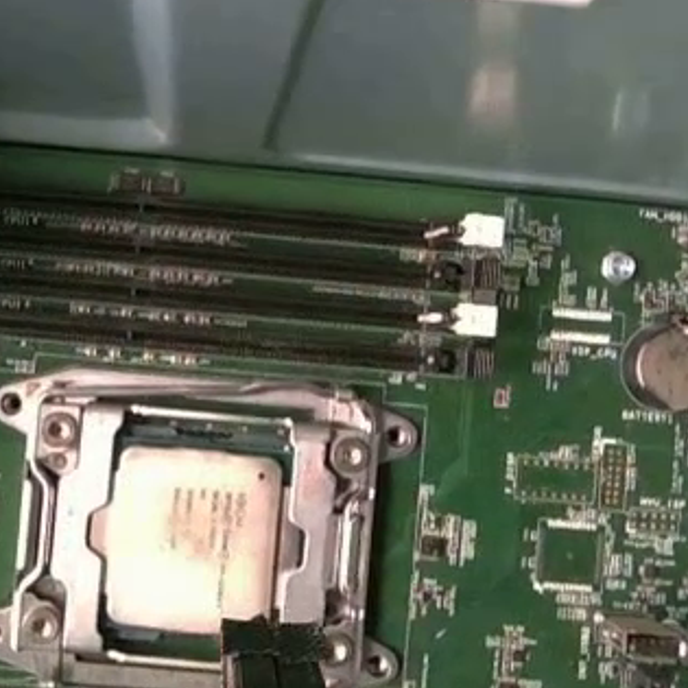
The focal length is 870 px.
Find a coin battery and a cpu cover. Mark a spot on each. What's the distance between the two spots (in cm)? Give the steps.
Coin battery: at (669, 361), depth ≈ 20.8 cm
Cpu cover: at (51, 520), depth ≈ 20.4 cm
Offset across the image ≈ 15.3 cm
Depth offset = 20.8 - 20.4 = 0.4 cm
Straight-line distance = √(offset across the image² + depth offset²) = √(15.3² + 0.4²) = 15.3 cm
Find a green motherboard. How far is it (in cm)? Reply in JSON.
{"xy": [571, 512], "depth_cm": 21.2}
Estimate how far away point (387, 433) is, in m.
0.210
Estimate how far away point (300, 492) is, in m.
0.203
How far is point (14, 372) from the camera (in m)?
0.210
